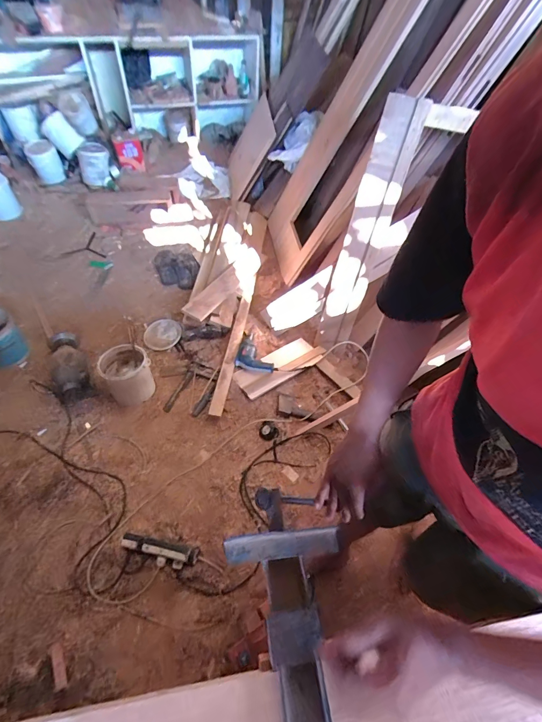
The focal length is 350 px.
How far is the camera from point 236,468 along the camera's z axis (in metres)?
1.398

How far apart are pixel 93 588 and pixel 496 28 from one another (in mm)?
2412

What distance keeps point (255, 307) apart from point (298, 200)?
840mm

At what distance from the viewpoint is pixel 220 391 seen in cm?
159.5

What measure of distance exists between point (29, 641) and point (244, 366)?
3.901 feet

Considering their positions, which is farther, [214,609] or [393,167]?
[393,167]

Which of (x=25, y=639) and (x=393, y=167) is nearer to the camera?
(x=25, y=639)

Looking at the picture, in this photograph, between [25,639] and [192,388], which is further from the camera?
[192,388]

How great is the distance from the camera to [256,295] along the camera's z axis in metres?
2.083

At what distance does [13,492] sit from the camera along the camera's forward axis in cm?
136.8

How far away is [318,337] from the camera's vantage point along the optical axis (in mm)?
1888

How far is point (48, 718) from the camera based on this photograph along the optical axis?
1.269ft

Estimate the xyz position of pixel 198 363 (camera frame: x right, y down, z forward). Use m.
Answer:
(-0.362, 0.012, 1.752)

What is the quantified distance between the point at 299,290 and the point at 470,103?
1.001m

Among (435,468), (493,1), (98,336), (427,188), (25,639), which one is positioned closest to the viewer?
(435,468)

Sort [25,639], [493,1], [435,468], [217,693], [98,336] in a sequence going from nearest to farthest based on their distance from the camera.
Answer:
1. [217,693]
2. [435,468]
3. [25,639]
4. [493,1]
5. [98,336]

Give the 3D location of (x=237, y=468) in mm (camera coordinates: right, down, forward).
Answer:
(-133, 427, 1396)

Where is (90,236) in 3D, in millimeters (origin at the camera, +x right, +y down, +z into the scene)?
(-1291, -891, 2521)

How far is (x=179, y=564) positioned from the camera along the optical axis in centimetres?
120.5

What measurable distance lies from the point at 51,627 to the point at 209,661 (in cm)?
50.8

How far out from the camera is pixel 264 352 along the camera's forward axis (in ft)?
6.046

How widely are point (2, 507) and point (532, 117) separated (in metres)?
1.769

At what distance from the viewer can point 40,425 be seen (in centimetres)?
155.3
